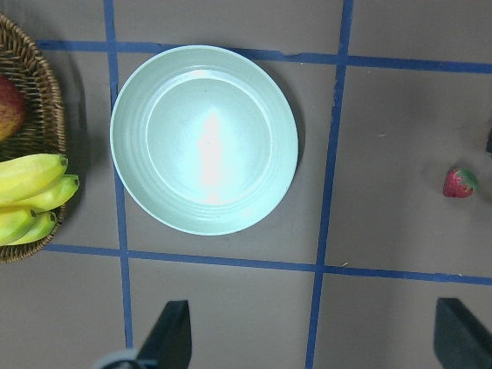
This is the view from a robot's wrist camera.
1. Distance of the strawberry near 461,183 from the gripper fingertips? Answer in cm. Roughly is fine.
31 centimetres
